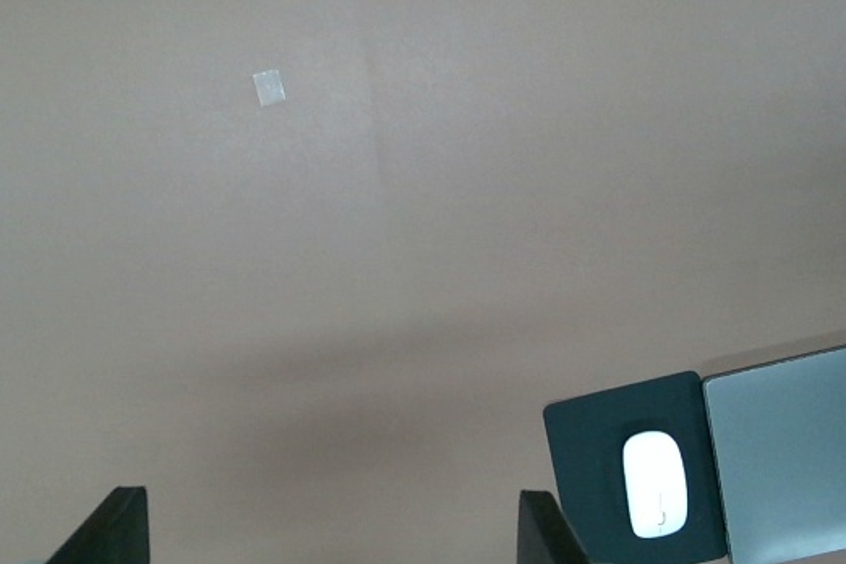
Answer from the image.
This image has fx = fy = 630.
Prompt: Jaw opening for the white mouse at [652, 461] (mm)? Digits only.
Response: 60

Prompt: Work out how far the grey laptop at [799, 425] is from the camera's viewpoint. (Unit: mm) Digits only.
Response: 629

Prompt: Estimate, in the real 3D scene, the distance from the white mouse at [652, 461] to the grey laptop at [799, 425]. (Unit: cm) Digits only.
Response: 15.6

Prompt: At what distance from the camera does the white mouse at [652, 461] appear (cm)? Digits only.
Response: 62.4

